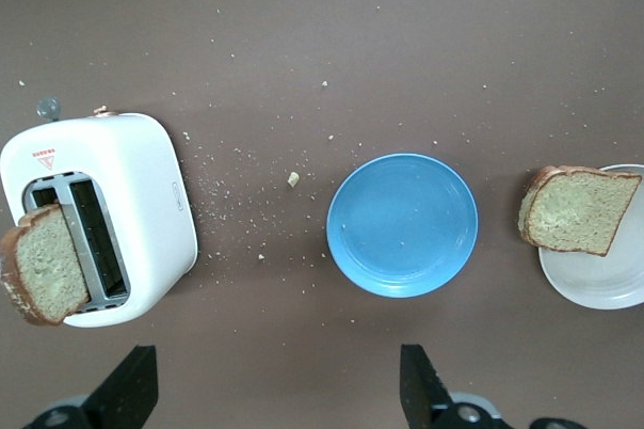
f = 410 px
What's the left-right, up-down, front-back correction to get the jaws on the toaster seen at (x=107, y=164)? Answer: left 18.8 cm / up 7.2 cm / forward 25.1 cm
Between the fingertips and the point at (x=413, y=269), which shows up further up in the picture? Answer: the point at (x=413, y=269)
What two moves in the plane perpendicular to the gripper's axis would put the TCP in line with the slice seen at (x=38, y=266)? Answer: left 23.9 cm / down 2.1 cm
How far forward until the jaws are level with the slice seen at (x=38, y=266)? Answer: about 21.5 cm
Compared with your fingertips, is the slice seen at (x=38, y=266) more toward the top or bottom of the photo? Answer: top
